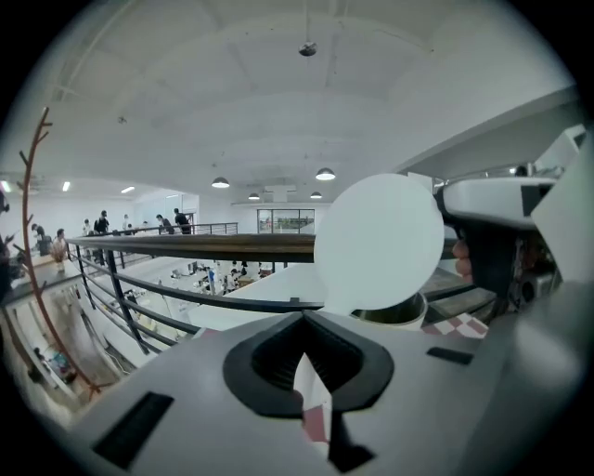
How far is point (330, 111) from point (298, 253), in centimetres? They're about 356.8 centimetres apart.
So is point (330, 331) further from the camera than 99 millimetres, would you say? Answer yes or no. no
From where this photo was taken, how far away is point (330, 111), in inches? I'd estimate 94.1 inches.
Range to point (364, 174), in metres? It's 3.602 metres away.
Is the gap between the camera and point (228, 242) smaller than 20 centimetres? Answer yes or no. no
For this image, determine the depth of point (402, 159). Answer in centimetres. Approximately 203.1 centimetres.
